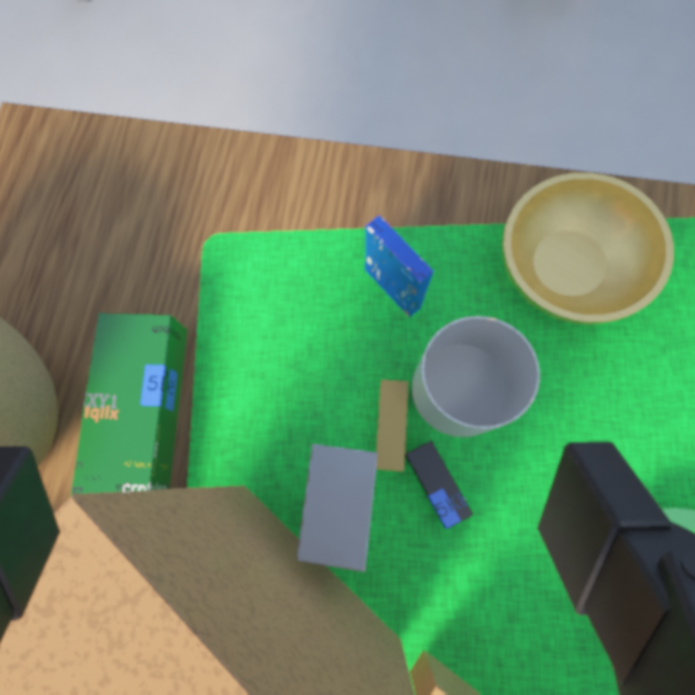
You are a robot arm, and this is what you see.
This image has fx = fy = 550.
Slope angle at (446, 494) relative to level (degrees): 0
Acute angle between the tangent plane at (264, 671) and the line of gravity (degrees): 0
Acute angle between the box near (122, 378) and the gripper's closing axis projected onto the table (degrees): 86
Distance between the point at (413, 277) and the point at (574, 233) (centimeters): 16
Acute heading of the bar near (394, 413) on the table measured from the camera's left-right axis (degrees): 86
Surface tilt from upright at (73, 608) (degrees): 90
